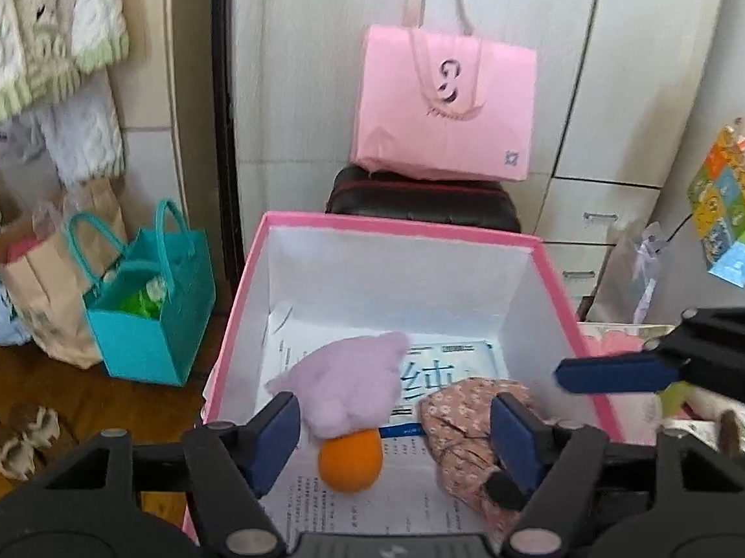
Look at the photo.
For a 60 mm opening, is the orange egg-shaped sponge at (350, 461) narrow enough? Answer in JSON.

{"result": true}

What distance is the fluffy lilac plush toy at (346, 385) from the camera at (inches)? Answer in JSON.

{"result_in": 11.3}

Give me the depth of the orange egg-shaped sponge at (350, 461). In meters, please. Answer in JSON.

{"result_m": 0.277}

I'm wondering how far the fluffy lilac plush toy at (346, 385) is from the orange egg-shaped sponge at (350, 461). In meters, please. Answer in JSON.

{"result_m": 0.046}

